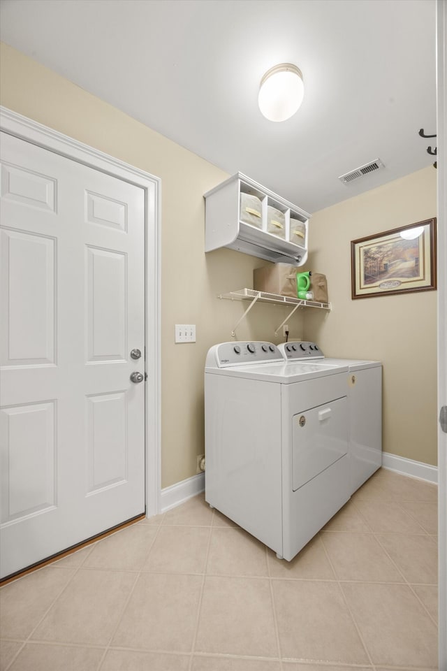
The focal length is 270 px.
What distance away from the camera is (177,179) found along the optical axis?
6.08ft

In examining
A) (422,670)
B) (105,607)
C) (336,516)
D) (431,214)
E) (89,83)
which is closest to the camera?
(422,670)

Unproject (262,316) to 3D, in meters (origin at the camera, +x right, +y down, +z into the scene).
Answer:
(0.35, -0.17, 2.46)

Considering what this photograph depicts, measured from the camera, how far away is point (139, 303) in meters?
1.65

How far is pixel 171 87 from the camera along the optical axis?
4.74 feet

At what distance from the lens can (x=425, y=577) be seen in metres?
1.24

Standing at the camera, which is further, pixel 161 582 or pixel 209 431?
pixel 209 431

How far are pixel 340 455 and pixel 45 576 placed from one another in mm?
1637

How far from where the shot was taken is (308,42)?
48.2 inches

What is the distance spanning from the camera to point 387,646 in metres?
0.96

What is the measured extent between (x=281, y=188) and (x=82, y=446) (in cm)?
251

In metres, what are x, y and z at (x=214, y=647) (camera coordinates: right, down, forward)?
(-0.03, 1.10, 0.95)

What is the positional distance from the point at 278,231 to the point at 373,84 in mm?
904

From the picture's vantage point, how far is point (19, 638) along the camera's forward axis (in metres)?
0.98

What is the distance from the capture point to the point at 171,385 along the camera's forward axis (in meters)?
1.80

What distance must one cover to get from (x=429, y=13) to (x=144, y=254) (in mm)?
1663

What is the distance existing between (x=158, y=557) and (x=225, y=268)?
6.14 ft

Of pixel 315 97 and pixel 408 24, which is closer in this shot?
pixel 408 24

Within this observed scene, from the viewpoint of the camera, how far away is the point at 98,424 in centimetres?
149

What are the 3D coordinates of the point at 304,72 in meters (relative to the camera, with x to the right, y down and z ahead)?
(0.41, -1.33, 1.36)

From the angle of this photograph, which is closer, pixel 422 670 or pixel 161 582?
pixel 422 670

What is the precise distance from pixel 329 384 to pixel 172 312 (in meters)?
1.07

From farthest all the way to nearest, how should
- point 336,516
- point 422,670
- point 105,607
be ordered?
point 336,516 → point 105,607 → point 422,670
